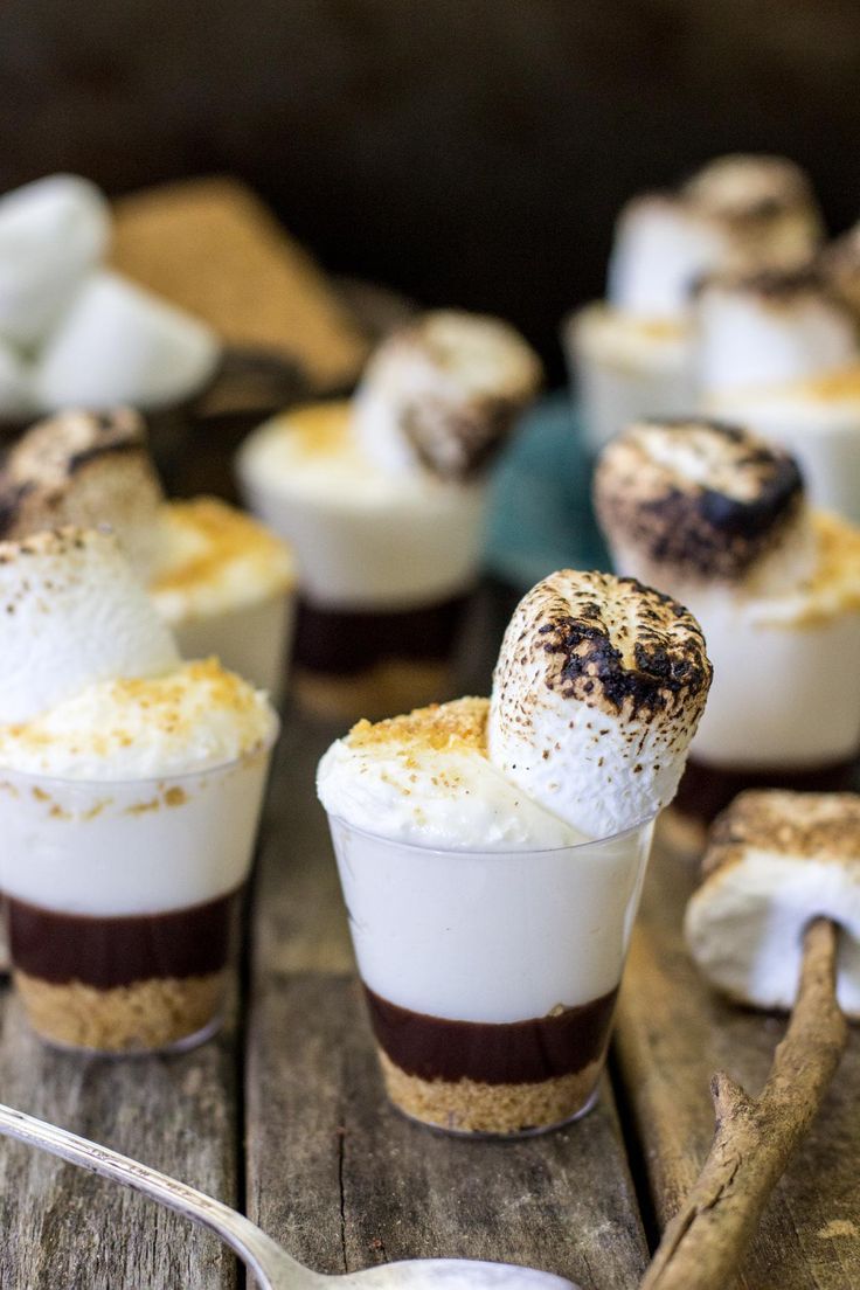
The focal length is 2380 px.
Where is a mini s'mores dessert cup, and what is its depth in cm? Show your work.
Location: (514, 853)
Opposite edges: (430, 1124), (603, 574)
Size in the image = √((603 - 430)² + (1124 - 574)²) = 577 px
Real size ≈ 8.4 cm
Distance from the camera = focal length · real size / size in the image = 2380 · 8.4 / 577 = 34.6 cm
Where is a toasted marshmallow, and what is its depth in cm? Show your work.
Location: (597, 698)
Opposite edges: (587, 834), (605, 574)
Size in the image = √((605 - 587)² + (834 - 574)²) = 261 px
Real size ≈ 3.7 cm
Distance from the camera = focal length · real size / size in the image = 2380 · 3.7 / 261 = 33.7 cm
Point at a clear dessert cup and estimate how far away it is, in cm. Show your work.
Location: (491, 971)
Opposite edges: (478, 853), (507, 1134)
Size in the image = √((507 - 478)² + (1134 - 853)²) = 282 px
Real size ≈ 4.2 cm
Distance from the camera = focal length · real size / size in the image = 2380 · 4.2 / 282 = 35.4 cm
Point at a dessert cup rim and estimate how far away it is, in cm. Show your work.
Location: (497, 848)
Opposite edges: (332, 820), (654, 820)
Size in the image = 654 - 332 = 322 px
Real size ≈ 4.6 cm
Distance from the camera = focal length · real size / size in the image = 2380 · 4.6 / 322 = 34.0 cm
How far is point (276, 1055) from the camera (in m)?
0.384
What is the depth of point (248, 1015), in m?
0.397
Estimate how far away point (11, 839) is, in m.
0.369
